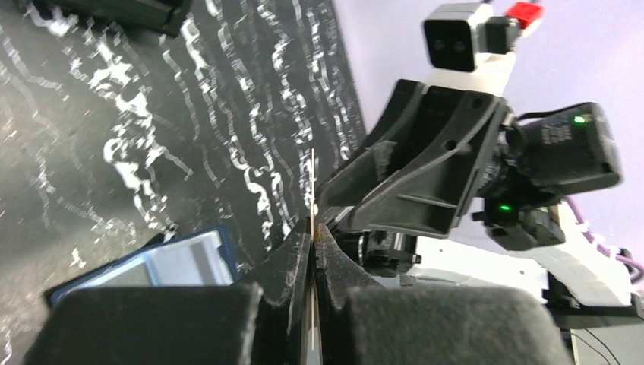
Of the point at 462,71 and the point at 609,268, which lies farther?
the point at 609,268

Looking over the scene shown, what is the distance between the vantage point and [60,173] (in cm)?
26.3

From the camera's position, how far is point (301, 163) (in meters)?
0.534

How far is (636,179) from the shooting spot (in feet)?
1.840

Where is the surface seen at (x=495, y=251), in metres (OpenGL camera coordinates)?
(0.401, -0.146, -0.728)

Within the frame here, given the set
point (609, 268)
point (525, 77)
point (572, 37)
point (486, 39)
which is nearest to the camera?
point (486, 39)

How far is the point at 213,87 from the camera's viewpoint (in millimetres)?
398

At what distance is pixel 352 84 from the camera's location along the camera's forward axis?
2.318 ft

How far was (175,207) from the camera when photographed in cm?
34.5

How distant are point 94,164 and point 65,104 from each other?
5.3 centimetres

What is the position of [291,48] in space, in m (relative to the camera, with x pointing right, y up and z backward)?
(-0.041, 0.224, -0.535)

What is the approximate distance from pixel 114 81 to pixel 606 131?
1.334ft

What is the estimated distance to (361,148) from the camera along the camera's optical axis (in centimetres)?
23.7

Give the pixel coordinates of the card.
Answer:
(313, 182)

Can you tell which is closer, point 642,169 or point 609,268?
point 609,268

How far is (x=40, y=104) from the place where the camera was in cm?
25.6

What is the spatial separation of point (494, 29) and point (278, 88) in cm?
33.8

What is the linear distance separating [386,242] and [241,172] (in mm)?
235
